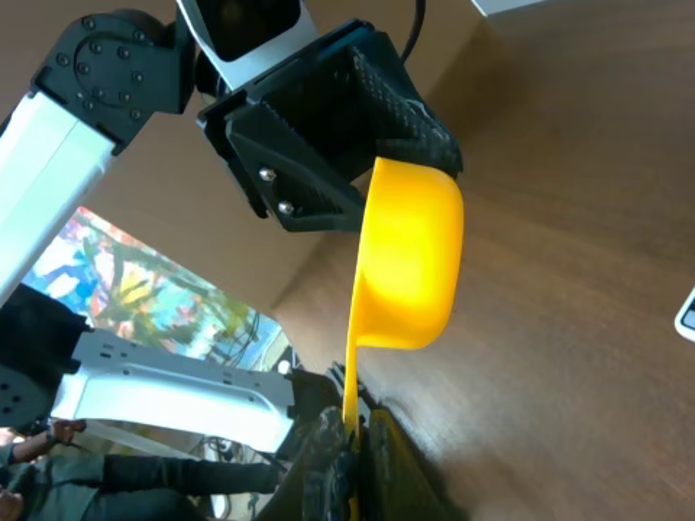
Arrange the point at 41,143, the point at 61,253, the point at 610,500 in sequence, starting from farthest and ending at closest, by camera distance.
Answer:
the point at 61,253 > the point at 610,500 > the point at 41,143

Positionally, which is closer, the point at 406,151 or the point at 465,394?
the point at 406,151

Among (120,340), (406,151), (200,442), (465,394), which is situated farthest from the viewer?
(200,442)

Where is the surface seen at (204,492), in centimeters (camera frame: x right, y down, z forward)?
(-52.6, 86.0, 174.8)

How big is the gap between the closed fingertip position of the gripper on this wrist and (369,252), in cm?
5.0

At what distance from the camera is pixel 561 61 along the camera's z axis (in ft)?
2.381

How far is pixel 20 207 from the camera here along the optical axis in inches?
12.04

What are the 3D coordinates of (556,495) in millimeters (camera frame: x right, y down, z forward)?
(180, 202, 395)

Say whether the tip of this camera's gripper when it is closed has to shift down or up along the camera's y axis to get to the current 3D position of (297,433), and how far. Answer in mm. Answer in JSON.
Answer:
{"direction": "down", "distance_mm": 129}

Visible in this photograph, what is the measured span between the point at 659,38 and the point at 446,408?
21.50 inches

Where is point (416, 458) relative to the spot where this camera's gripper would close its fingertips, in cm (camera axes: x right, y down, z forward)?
(7.6, 19.0, 43.6)

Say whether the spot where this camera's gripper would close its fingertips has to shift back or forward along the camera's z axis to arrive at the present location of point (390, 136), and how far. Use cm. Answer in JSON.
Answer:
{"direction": "forward", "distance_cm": 13.5}

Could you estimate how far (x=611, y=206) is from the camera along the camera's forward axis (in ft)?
1.671

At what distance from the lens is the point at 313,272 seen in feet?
3.210

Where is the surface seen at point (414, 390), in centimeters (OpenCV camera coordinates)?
(8.5, 16.2, 58.7)

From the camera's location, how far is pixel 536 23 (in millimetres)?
843

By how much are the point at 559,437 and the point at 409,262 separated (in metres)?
0.377

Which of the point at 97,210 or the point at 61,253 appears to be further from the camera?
the point at 61,253

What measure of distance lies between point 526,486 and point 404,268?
0.384 meters

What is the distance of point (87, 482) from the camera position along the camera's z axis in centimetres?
156.9

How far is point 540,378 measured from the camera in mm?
465

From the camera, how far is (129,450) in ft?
7.483

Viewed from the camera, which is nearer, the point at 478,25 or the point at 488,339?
the point at 488,339

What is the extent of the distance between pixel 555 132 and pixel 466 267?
0.228 meters

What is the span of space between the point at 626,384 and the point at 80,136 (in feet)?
1.503

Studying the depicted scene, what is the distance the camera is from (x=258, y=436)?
44.5cm

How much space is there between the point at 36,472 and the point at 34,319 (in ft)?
4.767
